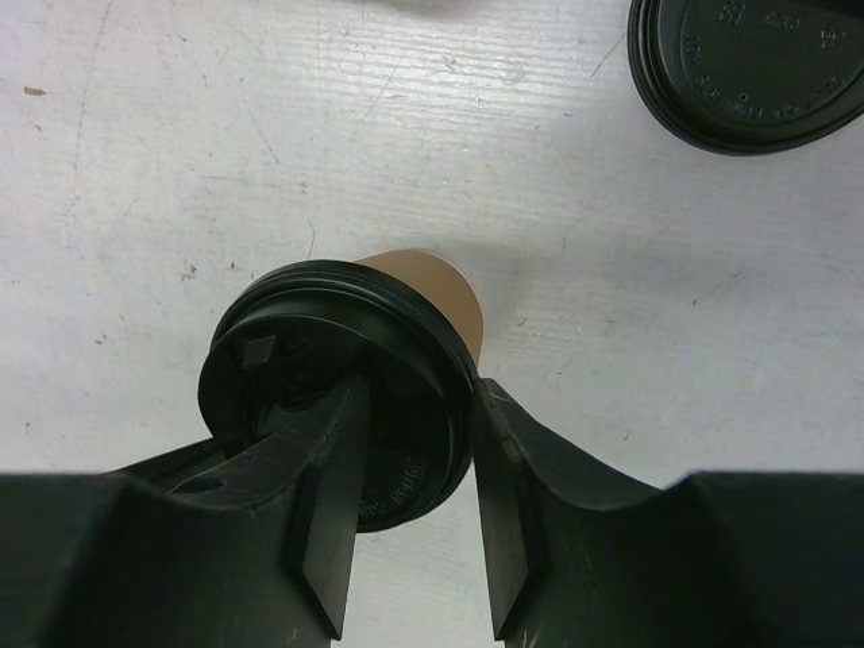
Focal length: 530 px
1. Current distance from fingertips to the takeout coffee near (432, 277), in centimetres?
7.2 cm
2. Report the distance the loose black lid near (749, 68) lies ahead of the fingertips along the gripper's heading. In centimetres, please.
9.3 cm
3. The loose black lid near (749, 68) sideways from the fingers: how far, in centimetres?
right by 10.8 cm
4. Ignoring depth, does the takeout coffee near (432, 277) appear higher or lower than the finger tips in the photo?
higher
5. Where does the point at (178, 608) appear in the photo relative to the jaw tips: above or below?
below
